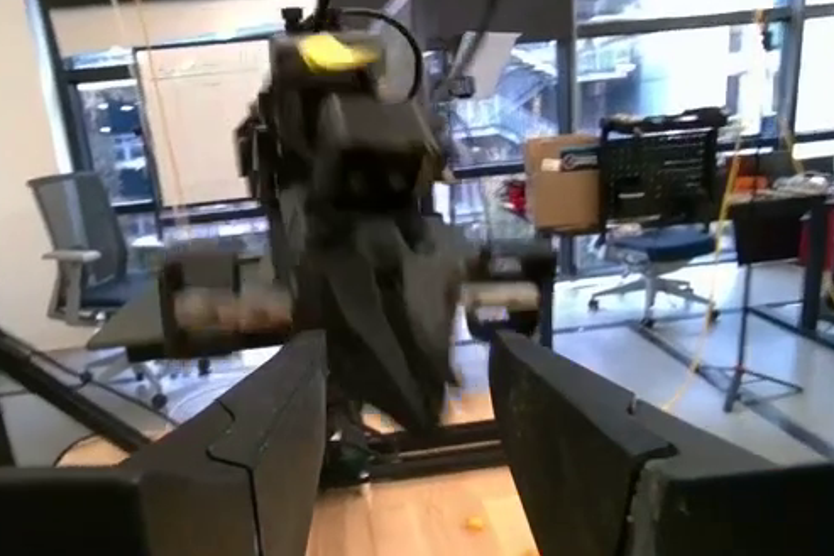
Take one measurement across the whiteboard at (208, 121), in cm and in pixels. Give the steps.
Real size ≈ 85.8 cm
Endpoints: (202, 45), (216, 200)
Size in the image = sqrt((216 - 202)^2 + (200 - 45)^2) = 156 px
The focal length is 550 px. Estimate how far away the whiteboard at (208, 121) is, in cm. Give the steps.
Depth = focal length * real size / size in the image = 550 * 85.8 / 156 = 302.5 cm
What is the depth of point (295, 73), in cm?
27.6
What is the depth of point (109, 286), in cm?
280.9
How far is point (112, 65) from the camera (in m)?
3.337
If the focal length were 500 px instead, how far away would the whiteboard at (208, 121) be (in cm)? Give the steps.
Depth = focal length * real size / size in the image = 500 * 85.8 / 156 = 275.0 cm
